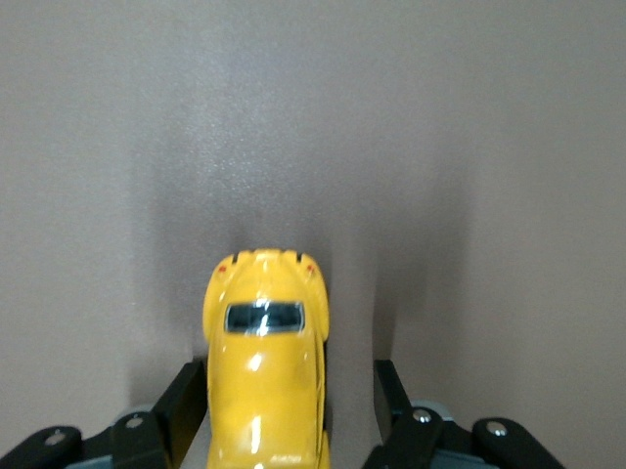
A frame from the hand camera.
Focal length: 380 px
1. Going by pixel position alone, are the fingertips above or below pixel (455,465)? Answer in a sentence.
The fingertips appear above pixel (455,465) in the picture.
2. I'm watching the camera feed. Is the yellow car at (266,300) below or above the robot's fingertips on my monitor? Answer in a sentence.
In the image, the yellow car at (266,300) is above the robot's fingertips.
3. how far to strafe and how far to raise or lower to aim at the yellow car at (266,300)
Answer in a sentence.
6 millimeters to the left and 43 millimeters up should do it.
